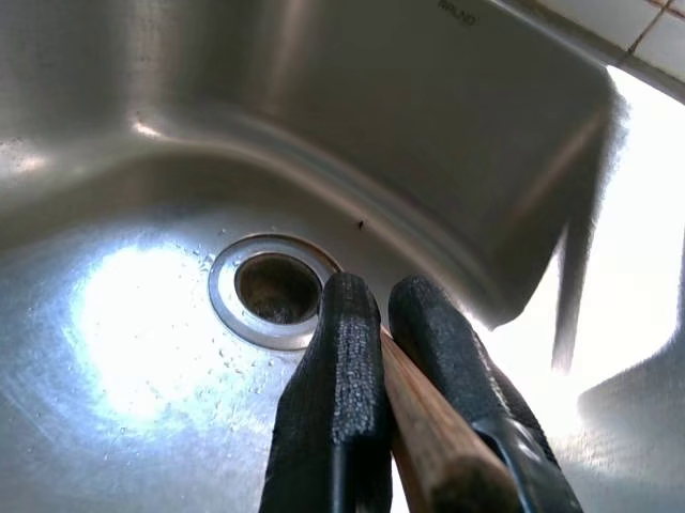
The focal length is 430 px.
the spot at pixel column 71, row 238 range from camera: 29 centimetres
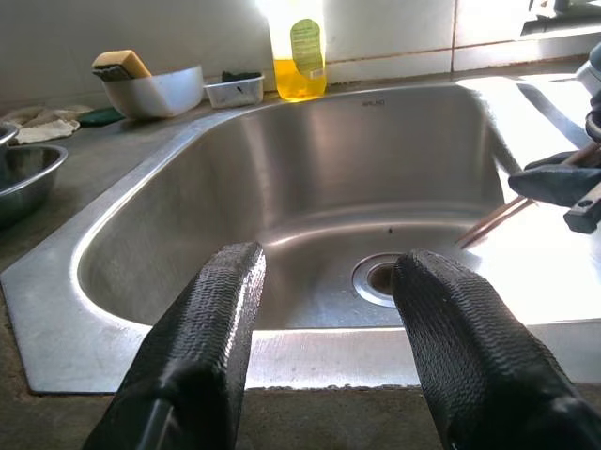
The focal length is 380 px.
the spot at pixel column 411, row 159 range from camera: 54 centimetres
